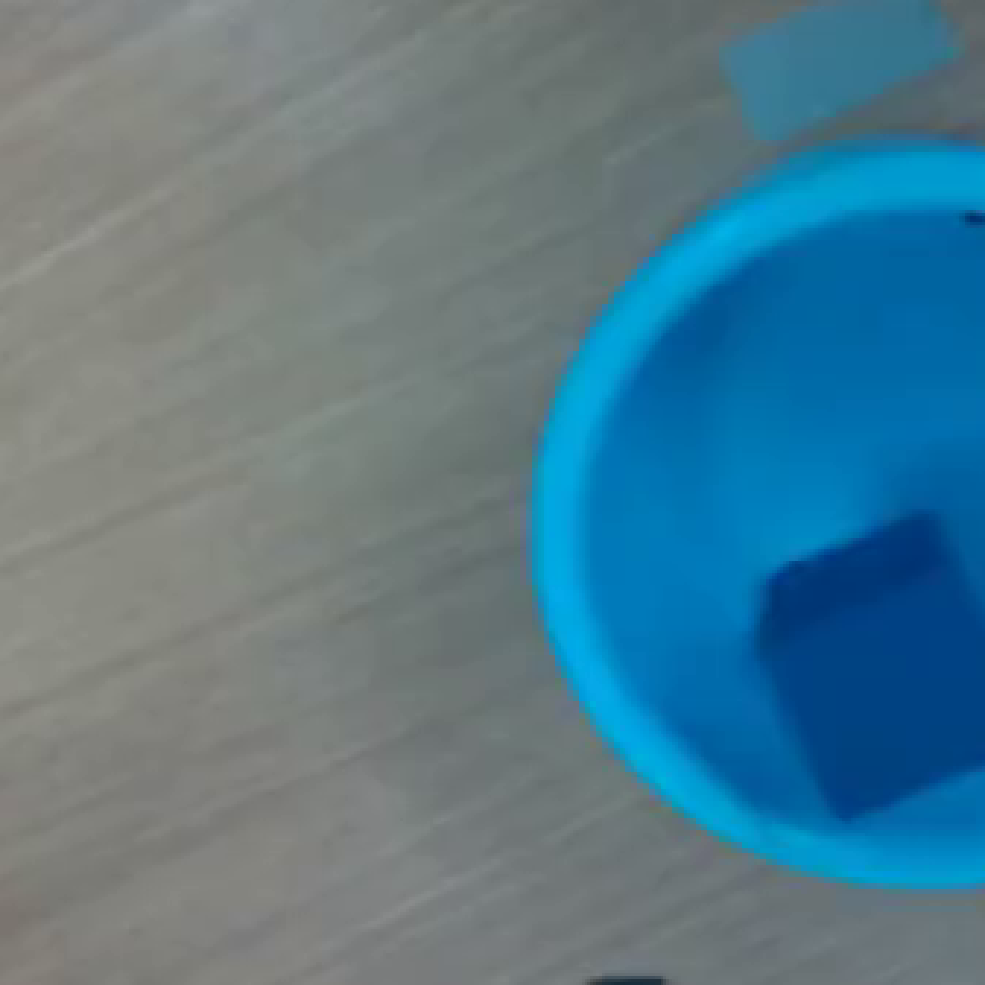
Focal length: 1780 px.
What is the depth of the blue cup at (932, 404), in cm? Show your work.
Physical size ≈ 10.0 cm
Edge pixels: (932, 141), (932, 887)
Size in the image = 887 − 141 = 746 px
Depth = focal length × physical size / size in the image = 1780 × 10.0 / 746 = 23.9 cm
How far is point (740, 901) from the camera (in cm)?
32.9
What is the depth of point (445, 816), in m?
0.326
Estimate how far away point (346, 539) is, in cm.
31.0
